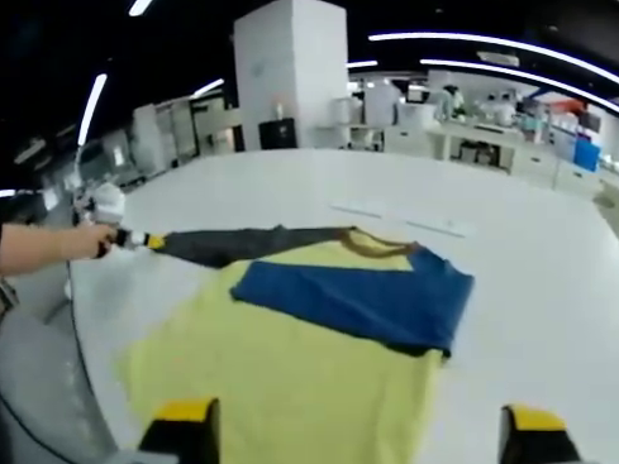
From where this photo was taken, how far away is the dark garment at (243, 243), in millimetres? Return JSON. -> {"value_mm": 488}
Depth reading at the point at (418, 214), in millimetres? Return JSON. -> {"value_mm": 508}
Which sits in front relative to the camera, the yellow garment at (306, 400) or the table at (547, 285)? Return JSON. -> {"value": "yellow garment"}
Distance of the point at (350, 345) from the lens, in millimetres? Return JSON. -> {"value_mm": 254}
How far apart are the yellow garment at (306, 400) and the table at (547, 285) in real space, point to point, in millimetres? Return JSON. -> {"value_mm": 366}
